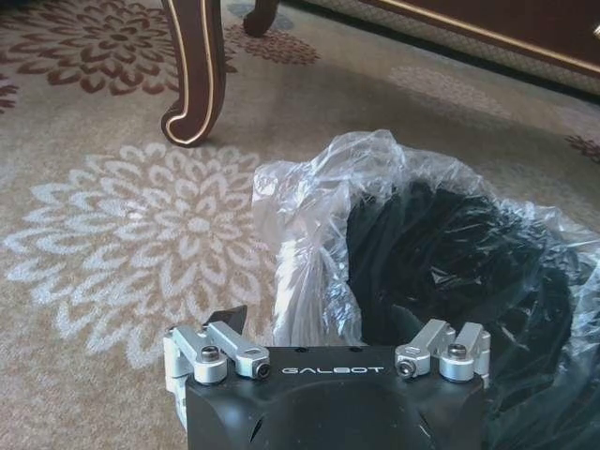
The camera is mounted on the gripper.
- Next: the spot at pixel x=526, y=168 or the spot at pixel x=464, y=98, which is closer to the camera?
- The spot at pixel x=526, y=168
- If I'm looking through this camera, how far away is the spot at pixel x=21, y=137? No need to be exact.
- 0.55 metres
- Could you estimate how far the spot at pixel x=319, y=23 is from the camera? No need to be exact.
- 1.41 metres
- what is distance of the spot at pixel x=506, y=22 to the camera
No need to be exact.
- 0.48 metres
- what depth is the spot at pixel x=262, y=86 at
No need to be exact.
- 0.88 metres
